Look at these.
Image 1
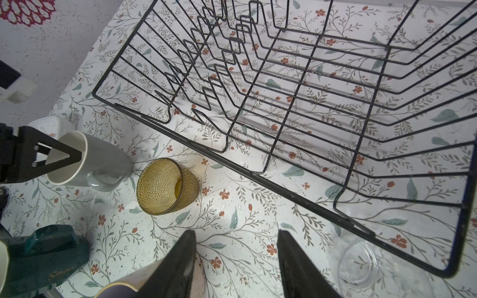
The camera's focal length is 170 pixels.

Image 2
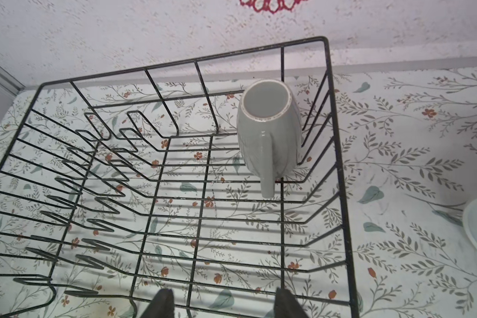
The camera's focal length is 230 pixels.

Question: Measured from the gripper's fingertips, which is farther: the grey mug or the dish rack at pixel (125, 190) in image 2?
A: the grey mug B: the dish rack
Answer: B

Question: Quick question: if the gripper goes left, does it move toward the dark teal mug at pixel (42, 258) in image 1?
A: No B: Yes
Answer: B

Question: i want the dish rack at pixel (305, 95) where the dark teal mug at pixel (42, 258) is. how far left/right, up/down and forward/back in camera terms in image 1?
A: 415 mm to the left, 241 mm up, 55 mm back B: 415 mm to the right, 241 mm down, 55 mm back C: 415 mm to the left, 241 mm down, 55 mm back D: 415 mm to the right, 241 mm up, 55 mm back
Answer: C

